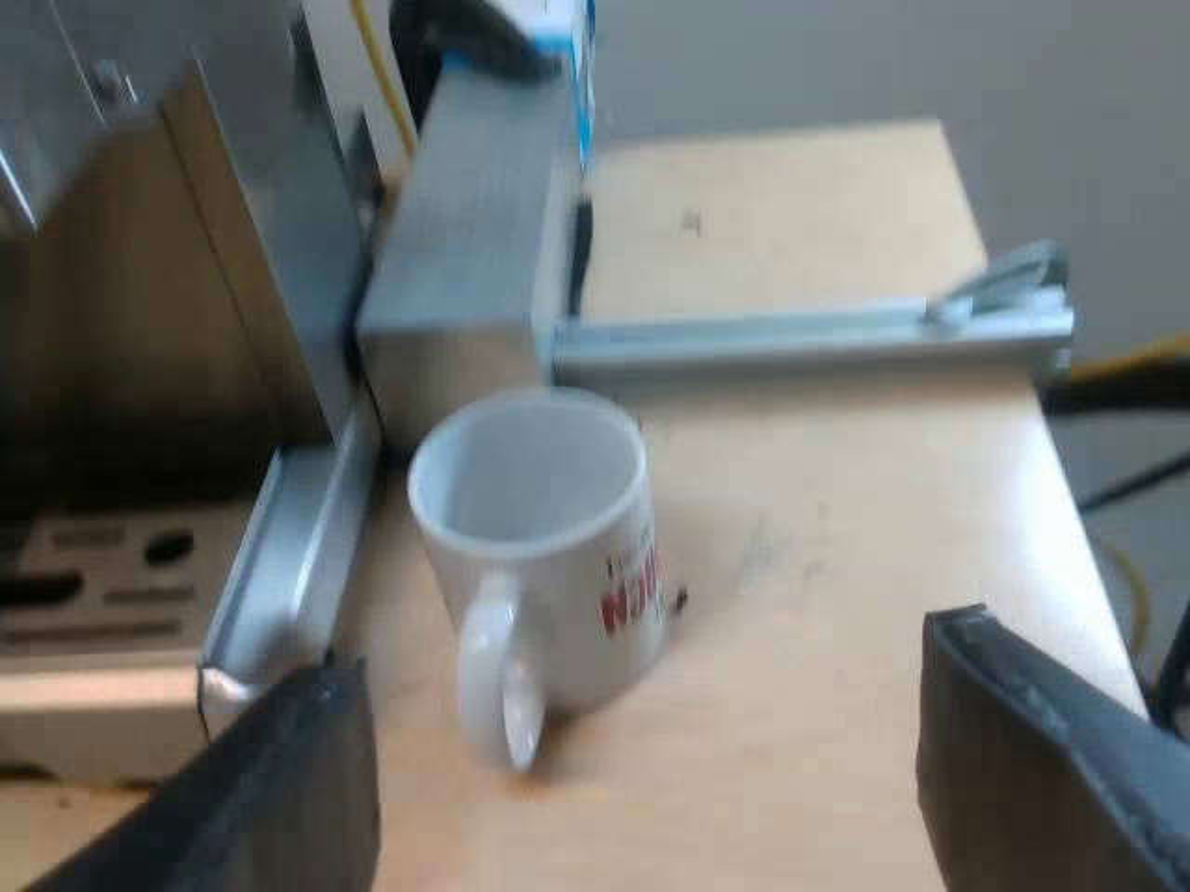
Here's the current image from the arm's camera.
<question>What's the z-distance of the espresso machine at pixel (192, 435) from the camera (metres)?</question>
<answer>0.465 m.</answer>
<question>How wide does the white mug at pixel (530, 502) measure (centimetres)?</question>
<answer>7.4 cm.</answer>
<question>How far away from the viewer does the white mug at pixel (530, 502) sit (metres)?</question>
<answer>0.444 m.</answer>
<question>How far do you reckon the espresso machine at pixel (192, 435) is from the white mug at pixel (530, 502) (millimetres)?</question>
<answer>143 mm.</answer>
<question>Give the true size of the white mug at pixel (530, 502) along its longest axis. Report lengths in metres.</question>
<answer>0.120 m.</answer>
